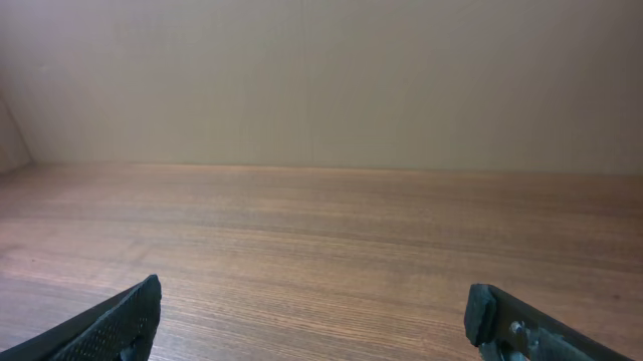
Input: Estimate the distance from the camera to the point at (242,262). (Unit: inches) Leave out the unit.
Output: 16.1
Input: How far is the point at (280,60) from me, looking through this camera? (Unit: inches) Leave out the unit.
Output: 23.4
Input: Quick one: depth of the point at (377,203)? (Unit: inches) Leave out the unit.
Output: 20.2
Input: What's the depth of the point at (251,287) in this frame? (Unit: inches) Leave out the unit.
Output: 14.5
